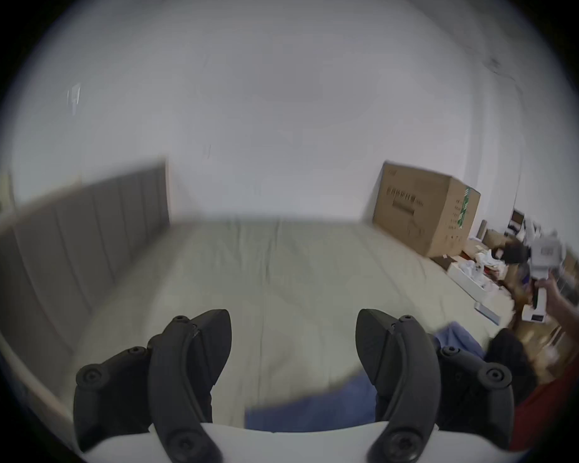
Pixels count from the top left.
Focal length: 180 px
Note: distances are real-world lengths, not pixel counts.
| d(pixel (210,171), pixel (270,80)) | 68 centimetres |
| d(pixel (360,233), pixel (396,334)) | 109 centimetres |
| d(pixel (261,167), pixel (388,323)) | 109 centimetres |
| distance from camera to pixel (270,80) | 82 centimetres |
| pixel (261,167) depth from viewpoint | 105 centimetres |
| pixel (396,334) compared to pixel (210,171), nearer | pixel (396,334) |
